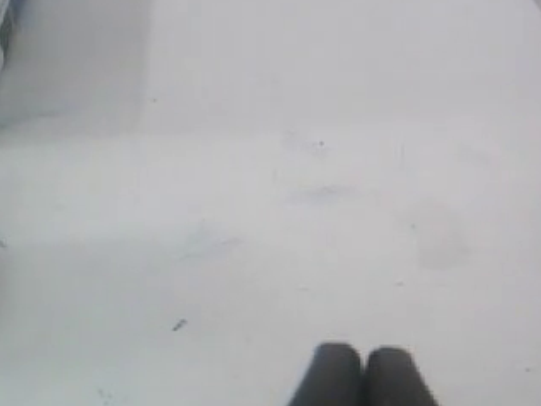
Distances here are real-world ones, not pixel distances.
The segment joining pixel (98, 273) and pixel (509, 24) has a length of 13 inches.
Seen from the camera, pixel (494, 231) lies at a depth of 15 inches.
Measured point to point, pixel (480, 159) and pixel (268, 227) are 5 inches apart.
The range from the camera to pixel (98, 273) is 15 inches.
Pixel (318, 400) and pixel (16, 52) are 20 inches apart.
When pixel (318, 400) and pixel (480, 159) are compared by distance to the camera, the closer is pixel (318, 400).
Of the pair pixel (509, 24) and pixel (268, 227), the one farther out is pixel (509, 24).
